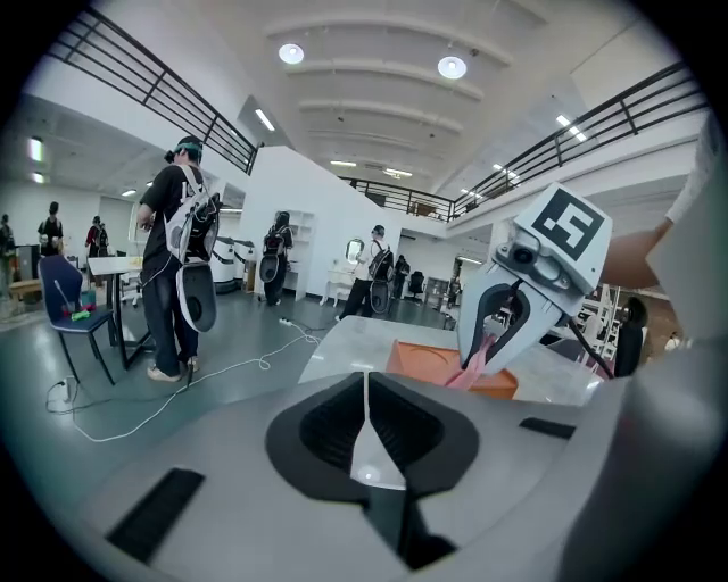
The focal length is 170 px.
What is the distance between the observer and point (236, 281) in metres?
3.071

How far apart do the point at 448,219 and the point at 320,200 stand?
4.020 metres

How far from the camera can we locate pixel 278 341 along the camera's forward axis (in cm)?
172.2

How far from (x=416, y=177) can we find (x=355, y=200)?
550.5 centimetres

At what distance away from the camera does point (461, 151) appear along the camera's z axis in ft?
14.127

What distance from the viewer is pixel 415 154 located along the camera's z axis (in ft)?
19.071

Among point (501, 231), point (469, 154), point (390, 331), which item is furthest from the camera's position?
point (469, 154)

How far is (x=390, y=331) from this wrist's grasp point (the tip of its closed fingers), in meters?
0.560

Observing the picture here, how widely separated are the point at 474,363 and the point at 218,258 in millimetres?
3623

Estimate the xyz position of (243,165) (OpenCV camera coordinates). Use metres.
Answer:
(-3.132, -3.296, 3.386)

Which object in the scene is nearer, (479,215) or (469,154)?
(479,215)

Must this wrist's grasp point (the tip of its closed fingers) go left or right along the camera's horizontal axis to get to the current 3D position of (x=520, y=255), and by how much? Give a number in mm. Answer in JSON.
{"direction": "right", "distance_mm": 153}

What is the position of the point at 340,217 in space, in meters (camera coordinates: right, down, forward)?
(-0.489, -1.576, 3.535)

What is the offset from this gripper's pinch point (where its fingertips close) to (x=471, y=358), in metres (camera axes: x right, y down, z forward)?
(0.094, 0.011, 0.031)

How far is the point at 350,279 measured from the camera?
137.23 inches

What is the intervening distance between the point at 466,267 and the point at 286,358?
639.0 cm

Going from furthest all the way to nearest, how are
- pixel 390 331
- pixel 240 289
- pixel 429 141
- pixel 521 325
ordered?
pixel 429 141 > pixel 240 289 > pixel 390 331 > pixel 521 325

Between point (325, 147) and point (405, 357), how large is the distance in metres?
8.703

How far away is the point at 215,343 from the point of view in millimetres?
1335

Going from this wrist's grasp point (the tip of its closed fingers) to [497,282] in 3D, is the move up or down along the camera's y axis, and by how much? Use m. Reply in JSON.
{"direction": "up", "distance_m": 0.062}

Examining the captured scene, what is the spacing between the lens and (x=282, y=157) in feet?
10.678

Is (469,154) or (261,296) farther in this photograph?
(469,154)

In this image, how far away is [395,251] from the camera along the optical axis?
12.249ft

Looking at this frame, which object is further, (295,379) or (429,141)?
(429,141)

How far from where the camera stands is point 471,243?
210.52 inches

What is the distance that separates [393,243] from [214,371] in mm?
3649

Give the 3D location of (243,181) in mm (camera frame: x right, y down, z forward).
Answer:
(-2873, -2639, 3246)
